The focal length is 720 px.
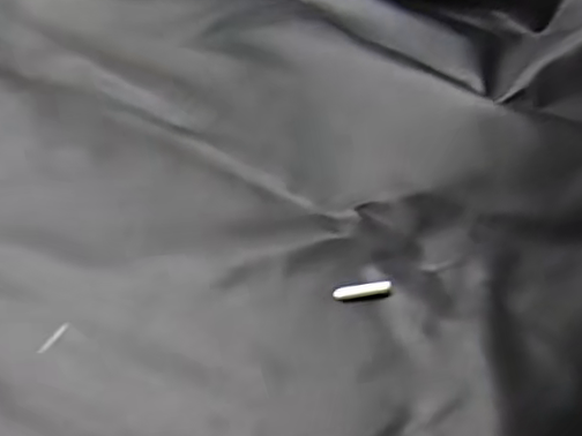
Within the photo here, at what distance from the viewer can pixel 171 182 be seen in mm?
682

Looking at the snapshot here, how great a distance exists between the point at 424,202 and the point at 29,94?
41.7 centimetres

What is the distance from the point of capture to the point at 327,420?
1.720 feet

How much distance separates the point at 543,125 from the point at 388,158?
14.7 centimetres

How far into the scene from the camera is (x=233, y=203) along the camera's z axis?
0.66m

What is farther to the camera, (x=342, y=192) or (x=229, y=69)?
(x=229, y=69)

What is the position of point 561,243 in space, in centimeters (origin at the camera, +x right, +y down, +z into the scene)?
(22.9, 2.1, 59.5)

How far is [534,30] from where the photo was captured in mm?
787

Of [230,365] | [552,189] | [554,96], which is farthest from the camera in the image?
[554,96]

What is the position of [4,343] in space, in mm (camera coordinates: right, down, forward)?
(-225, 100, 588)

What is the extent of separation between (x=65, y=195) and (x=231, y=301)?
20.2 cm

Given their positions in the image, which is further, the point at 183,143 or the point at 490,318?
the point at 183,143

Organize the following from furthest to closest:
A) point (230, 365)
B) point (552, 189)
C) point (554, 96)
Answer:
point (554, 96) > point (552, 189) > point (230, 365)

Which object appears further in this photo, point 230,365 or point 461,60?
point 461,60

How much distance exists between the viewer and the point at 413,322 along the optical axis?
568 millimetres

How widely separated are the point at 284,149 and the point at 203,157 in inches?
2.99

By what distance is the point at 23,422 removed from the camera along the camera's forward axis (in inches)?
21.28

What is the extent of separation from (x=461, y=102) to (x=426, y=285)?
0.654 ft

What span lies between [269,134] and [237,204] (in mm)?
89

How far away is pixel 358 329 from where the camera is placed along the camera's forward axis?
57.1cm

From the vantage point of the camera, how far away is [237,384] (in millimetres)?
549

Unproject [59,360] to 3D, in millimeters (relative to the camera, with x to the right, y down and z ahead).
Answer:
(-179, 112, 574)

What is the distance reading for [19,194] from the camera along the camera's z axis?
2.269ft
